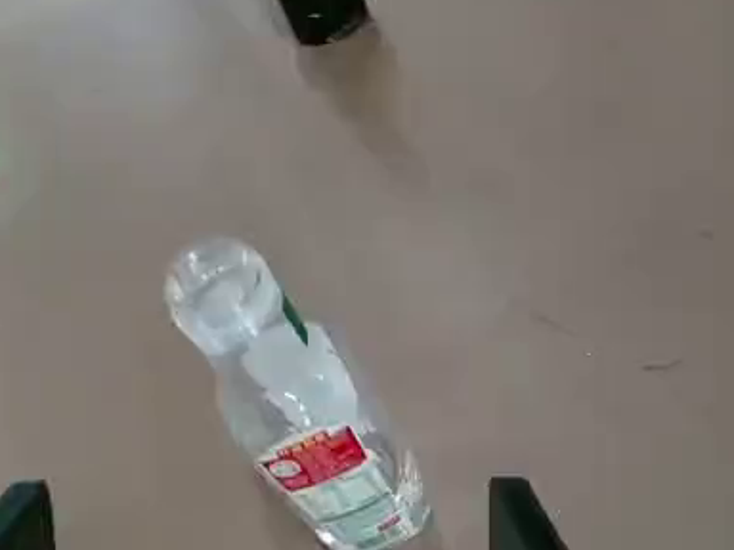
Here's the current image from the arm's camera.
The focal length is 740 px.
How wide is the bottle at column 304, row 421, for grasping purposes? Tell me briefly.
Something like 6 centimetres.
